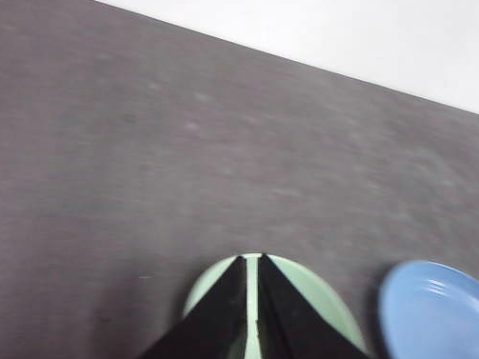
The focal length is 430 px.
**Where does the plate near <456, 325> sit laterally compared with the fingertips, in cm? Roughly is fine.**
21 cm right

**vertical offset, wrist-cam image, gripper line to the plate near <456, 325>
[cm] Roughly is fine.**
24 cm down

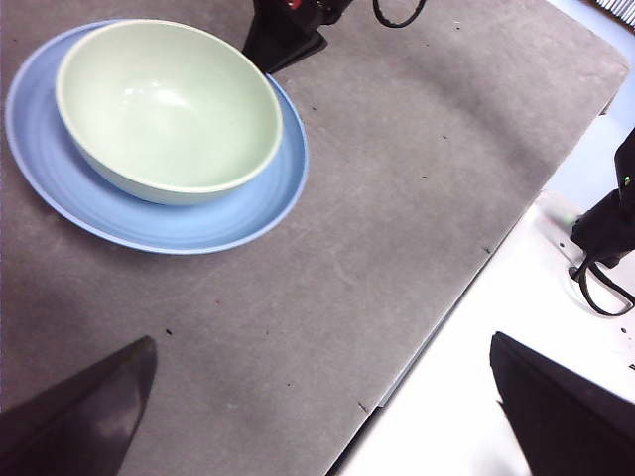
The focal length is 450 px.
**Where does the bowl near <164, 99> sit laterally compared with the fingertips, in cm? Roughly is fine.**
14 cm left

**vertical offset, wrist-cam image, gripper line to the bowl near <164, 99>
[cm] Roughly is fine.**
5 cm up

